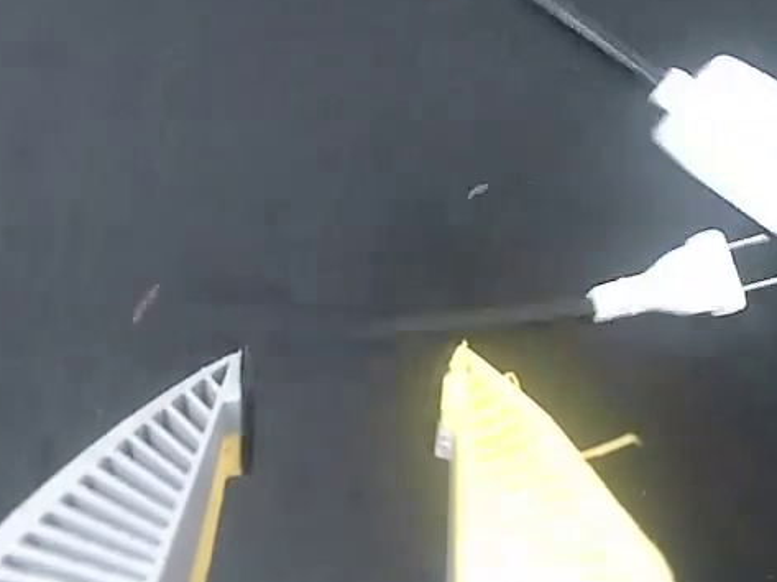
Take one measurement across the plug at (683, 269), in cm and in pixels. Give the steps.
Real size: about 2.1 cm
Edges: (682, 245), (686, 314)
Apparent size = sqrt((686 - 682)^2 + (314 - 245)^2) = 69 px
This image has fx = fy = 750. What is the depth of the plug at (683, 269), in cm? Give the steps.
Depth = focal length * real size / apparent size = 750 * 2.1 / 69 = 22.8 cm
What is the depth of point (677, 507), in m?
0.206
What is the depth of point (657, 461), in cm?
20.8
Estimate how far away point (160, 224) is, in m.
0.214
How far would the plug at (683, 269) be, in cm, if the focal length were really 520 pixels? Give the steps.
Depth = focal length * real size / apparent size = 520 * 2.1 / 69 = 15.8 cm
